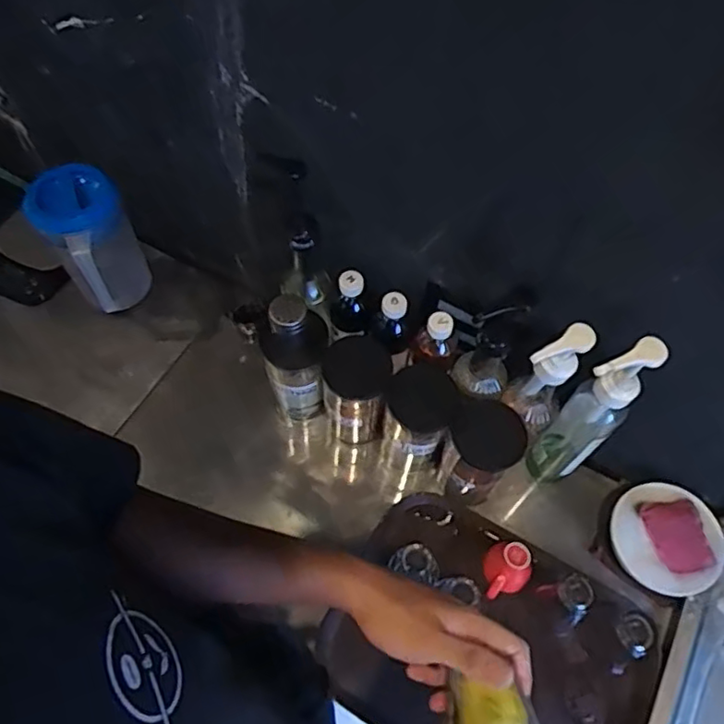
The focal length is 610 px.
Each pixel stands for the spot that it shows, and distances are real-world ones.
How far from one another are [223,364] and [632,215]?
66.9 centimetres

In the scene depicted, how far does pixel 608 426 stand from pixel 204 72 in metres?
0.640

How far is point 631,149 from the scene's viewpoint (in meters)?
0.567

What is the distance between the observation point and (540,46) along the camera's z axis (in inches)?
22.27

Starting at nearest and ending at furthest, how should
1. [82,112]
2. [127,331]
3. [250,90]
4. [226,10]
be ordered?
[226,10]
[250,90]
[82,112]
[127,331]

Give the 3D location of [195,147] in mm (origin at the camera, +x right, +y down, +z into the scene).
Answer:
(-232, -299, 854)

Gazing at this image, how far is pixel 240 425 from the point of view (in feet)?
3.270

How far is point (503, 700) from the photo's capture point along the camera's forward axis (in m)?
0.438

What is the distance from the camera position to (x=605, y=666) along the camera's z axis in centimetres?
80.2

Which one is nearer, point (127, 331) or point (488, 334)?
point (488, 334)

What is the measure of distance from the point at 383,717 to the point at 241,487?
386 mm

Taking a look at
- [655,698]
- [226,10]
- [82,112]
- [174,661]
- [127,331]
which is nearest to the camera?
[174,661]

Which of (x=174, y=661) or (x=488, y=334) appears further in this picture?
(x=488, y=334)

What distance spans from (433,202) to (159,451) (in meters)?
0.590

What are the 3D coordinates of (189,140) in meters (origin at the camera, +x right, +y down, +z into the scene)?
(-0.236, -0.304, 0.843)

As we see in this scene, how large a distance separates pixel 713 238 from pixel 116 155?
2.709 ft

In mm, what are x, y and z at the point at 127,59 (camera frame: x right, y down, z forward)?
(-281, -362, 736)

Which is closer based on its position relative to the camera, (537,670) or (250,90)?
(250,90)

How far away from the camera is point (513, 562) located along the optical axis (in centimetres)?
80.6

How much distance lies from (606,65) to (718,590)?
0.701m

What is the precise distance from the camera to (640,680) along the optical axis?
0.798 metres

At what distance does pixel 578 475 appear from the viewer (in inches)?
37.59

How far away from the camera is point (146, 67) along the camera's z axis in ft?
2.407
